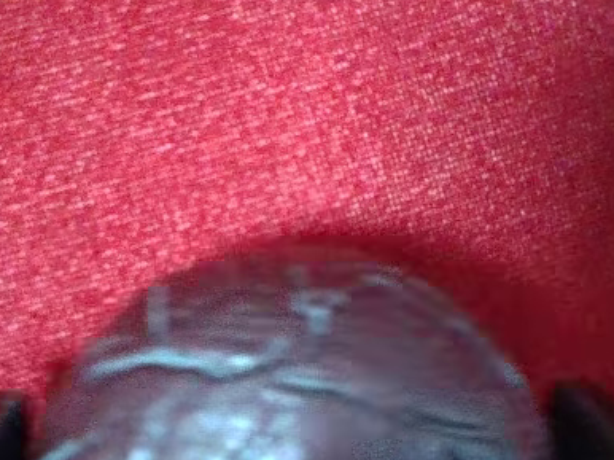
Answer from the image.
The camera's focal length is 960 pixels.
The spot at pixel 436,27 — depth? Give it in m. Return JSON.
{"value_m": 0.14}

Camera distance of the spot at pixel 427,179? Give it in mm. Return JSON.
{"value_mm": 143}

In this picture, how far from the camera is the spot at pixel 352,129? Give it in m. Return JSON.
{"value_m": 0.14}

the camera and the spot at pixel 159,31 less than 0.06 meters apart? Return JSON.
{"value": false}

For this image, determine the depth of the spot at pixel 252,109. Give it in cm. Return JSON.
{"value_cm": 14}

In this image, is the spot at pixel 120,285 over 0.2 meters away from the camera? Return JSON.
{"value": false}

